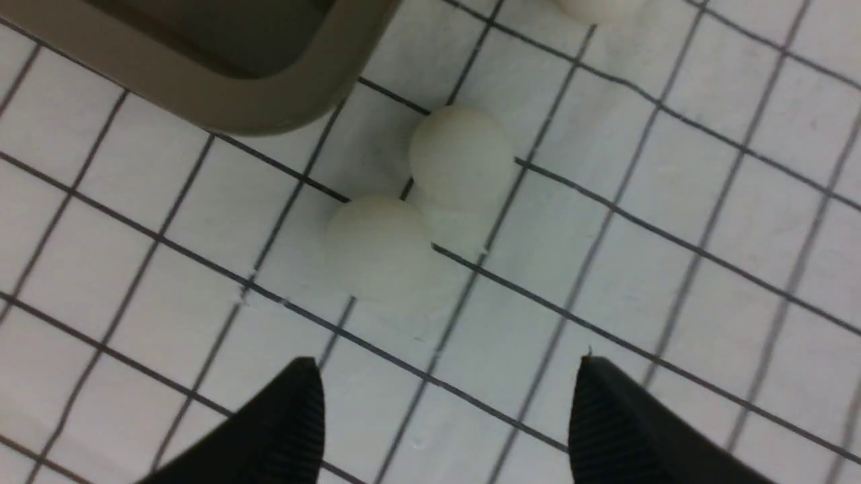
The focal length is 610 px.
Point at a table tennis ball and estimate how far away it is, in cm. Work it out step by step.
Position in the image: (461, 153)
Edge pixels: (413, 134), (510, 183)
Span in pixels = √((510 - 413)² + (183 - 134)²) = 109 px
Actual span ≈ 4.7 cm
Depth = focal length · actual span / span in pixels = 610 · 4.7 / 109 = 26.3 cm
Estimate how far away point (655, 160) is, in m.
0.27
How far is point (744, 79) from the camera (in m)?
0.28
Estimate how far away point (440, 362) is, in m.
0.26
